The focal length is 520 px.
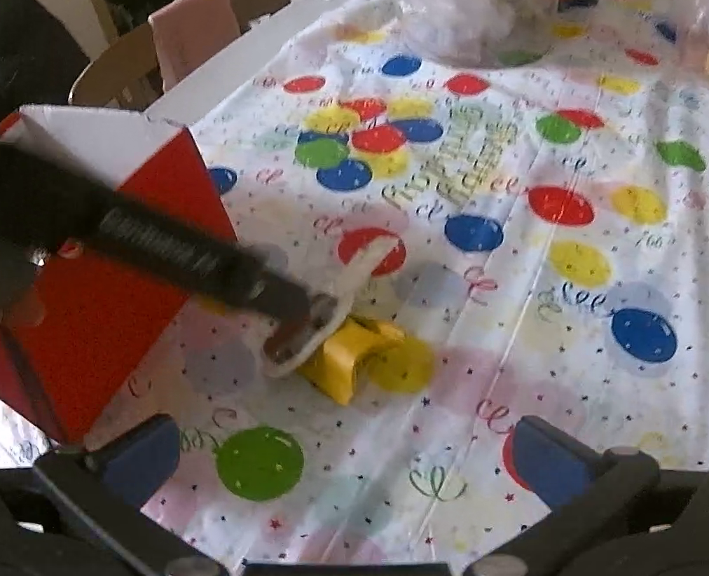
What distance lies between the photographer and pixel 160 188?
310 mm

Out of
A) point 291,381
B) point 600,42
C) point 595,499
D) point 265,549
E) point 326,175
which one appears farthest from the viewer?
point 600,42

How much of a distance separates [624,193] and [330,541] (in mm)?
320

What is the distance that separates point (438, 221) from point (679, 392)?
203 mm

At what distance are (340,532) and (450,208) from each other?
0.781 feet

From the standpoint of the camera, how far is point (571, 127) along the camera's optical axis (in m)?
0.417

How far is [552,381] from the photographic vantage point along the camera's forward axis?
27.6 centimetres

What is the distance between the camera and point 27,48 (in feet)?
4.805

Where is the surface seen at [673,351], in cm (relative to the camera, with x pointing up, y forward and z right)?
(-3.7, 27.1, 19.2)

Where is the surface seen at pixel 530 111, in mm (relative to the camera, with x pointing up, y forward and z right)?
(161, 440, 161)

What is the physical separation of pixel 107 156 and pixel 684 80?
585 mm

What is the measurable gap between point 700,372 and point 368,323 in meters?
0.205

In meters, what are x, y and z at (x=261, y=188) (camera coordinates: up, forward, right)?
(0.084, 0.432, -0.078)

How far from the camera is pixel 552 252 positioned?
33.5 cm

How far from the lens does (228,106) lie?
53.6 cm

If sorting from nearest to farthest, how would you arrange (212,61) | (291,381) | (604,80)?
(291,381) < (604,80) < (212,61)

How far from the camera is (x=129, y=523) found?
0.064 m

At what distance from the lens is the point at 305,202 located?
0.410 meters

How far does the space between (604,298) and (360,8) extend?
51.9 cm

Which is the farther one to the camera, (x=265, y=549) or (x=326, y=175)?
(x=326, y=175)

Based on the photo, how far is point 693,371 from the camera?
10.25 inches

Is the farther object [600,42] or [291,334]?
[600,42]

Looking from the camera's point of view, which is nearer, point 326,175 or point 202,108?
point 326,175
